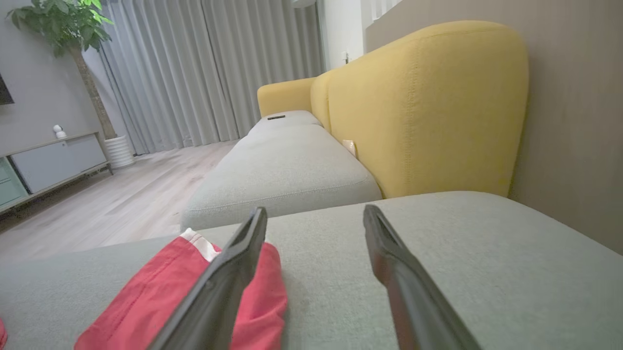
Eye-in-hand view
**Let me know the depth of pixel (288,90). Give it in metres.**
roughly 2.70 metres

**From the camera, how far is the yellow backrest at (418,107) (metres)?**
roughly 0.52 metres

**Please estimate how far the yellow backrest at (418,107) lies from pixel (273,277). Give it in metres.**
roughly 0.48 metres

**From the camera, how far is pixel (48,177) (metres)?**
roughly 1.91 metres

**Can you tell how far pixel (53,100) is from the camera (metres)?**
roughly 2.37 metres

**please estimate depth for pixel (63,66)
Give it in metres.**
roughly 2.51 metres

